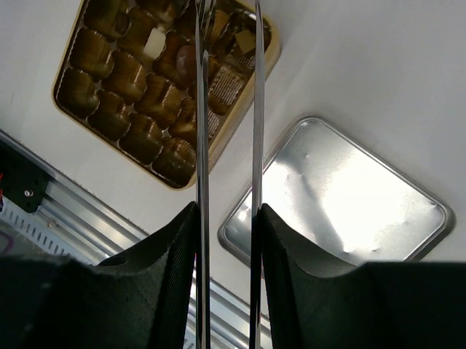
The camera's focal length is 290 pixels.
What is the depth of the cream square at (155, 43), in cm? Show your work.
Real span ≈ 3.0 cm
Opposite edges: (150, 57), (161, 28)
Apparent span = √((161 - 150)² + (57 - 28)²) = 31 px
Depth = focal length · real span / apparent span = 290 · 3.0 / 31 = 28.1 cm
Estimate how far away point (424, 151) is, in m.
0.272
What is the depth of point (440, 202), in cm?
27.7
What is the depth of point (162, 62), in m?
0.285
